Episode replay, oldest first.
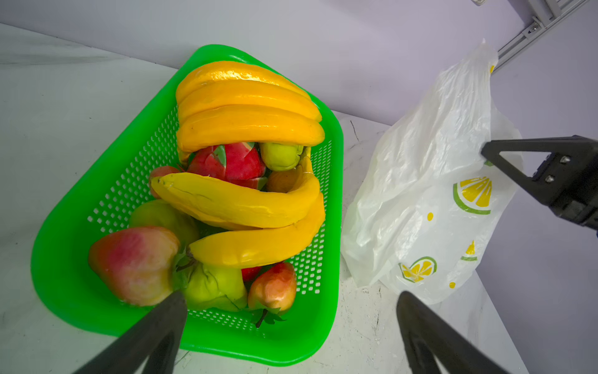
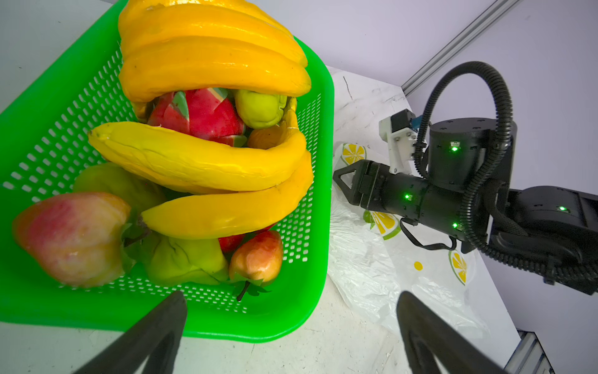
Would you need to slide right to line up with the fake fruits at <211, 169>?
Nope.
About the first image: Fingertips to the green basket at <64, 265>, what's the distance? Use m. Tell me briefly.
0.176m away.
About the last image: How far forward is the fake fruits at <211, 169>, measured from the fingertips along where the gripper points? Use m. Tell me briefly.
0.090m ahead.
